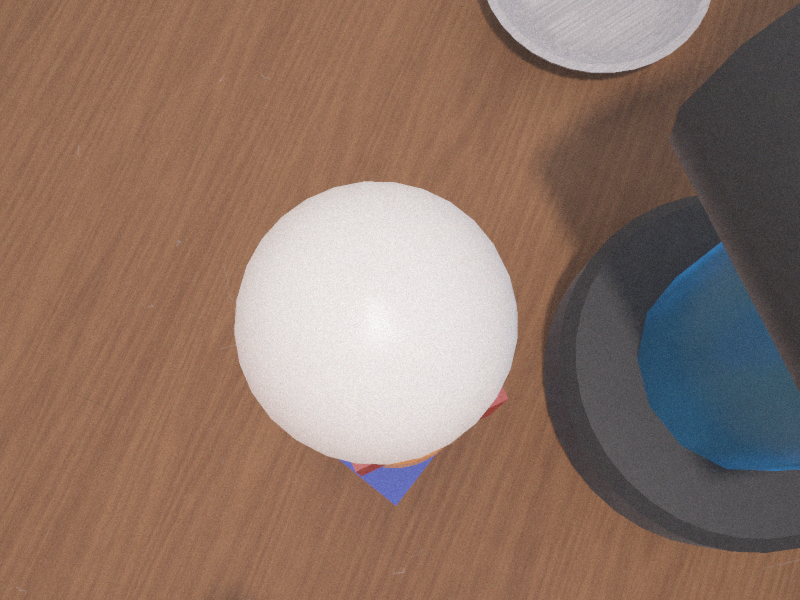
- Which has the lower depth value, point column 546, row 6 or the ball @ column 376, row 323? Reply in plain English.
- It's the ball @ column 376, row 323.
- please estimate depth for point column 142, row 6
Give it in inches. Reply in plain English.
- Depth: 12.5 inches.
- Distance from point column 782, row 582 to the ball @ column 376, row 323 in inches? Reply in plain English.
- It comes to 8.7 inches.
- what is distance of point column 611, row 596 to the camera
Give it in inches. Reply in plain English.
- 10.7 inches from the camera.
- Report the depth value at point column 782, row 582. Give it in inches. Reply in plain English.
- 10.8 inches from the camera.
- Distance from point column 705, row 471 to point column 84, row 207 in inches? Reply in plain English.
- Estimated: 8.6 inches.
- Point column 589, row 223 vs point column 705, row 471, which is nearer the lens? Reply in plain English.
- Point column 705, row 471, by the look of it.
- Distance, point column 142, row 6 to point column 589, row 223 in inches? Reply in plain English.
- roughly 7.1 inches
